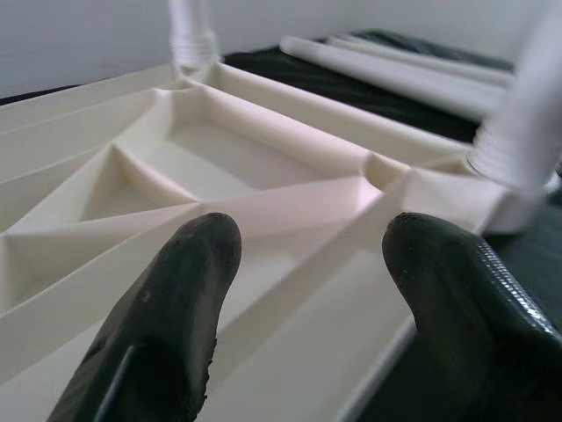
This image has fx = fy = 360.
Operator: How far away from the viewer does the surface at [102, 127] sit?
Robot: 11.6 inches
Operator: Estimate the distance that separates the surface at [244, 151] and the surface at [539, 99].
Robot: 7.6 inches
Operator: What is the depth value of the surface at [244, 151]?
Robot: 11.1 inches
Operator: Of the surface at [479, 142] and the surface at [539, 99], which lies nearer to the camera?
Robot: the surface at [539, 99]
